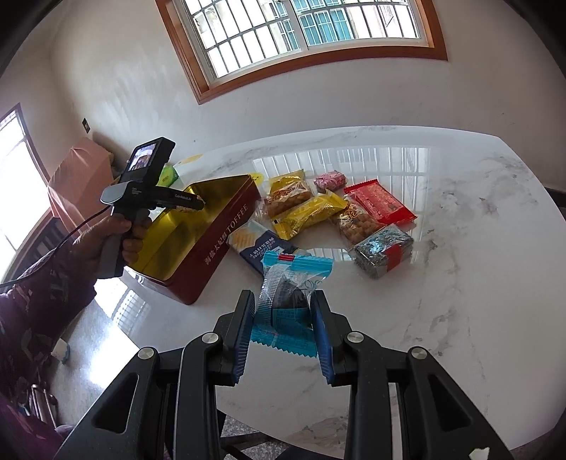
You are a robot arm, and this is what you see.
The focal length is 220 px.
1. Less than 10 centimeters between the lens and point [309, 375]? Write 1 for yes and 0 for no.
0
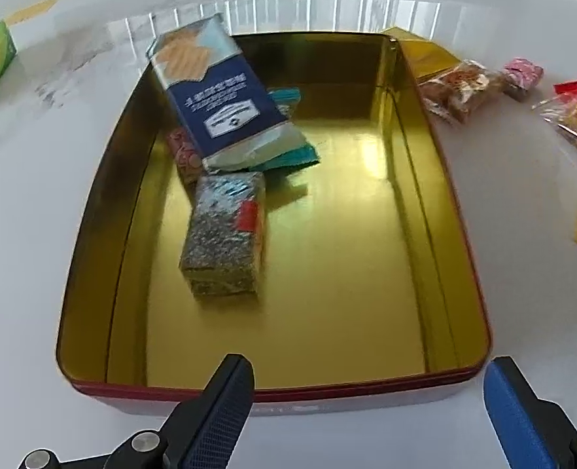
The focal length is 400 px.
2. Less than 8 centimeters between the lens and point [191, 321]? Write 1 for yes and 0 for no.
0
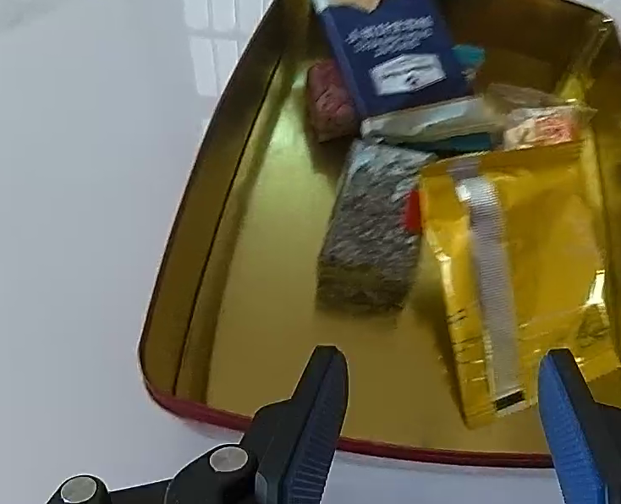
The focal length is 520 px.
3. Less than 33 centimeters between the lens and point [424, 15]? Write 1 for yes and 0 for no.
1
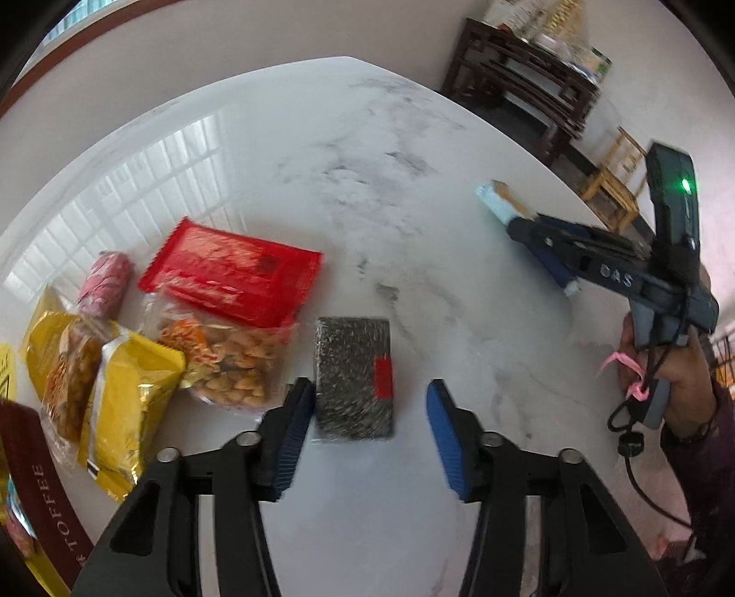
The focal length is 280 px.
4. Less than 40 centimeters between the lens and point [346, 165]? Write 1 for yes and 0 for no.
1
